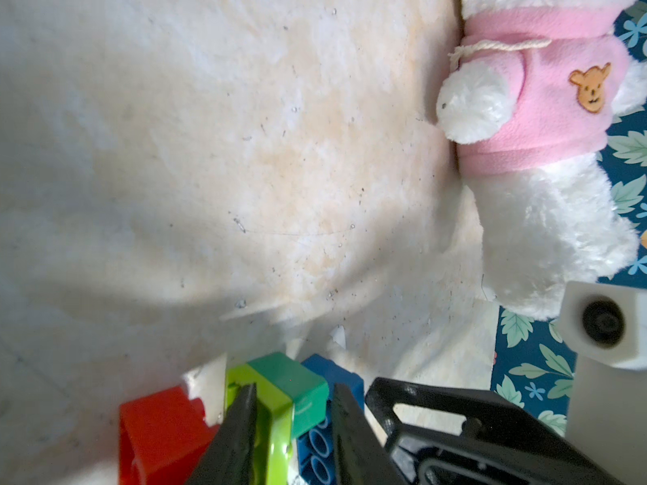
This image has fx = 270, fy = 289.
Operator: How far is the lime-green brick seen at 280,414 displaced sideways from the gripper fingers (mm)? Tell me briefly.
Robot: Looks like 6 mm left.
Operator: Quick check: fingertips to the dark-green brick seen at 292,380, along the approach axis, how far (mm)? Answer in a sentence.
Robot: That'd be 10 mm.
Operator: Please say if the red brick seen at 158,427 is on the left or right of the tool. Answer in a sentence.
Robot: The answer is left.
